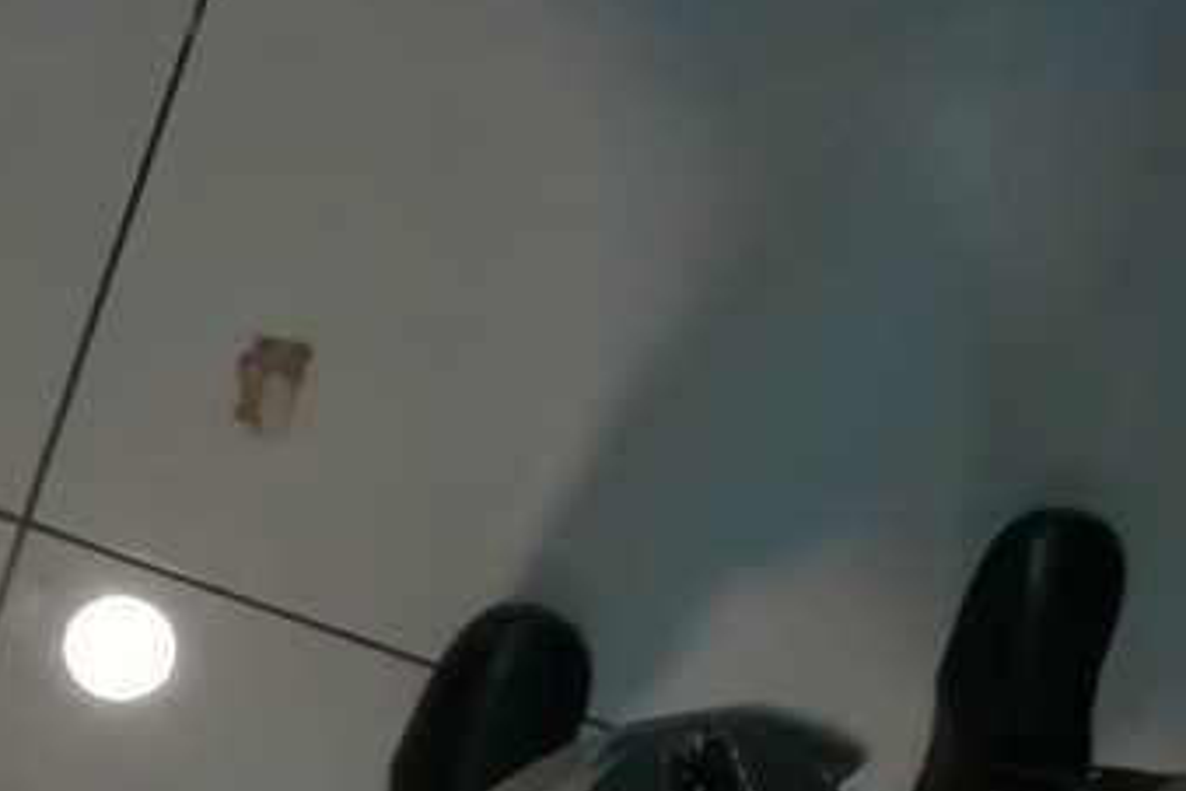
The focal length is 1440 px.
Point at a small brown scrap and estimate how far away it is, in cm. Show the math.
Location: (271, 379)
Edges: (250, 432), (282, 336)
Apparent size = √((282 − 250)² + (432 − 336)²) = 101 px
True size ≈ 4.2 cm
Depth = focal length × true size ÷ apparent size = 1440 × 4.2 ÷ 101 = 59.9 cm
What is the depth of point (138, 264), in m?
0.580
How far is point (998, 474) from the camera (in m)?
0.644
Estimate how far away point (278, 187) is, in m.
0.583
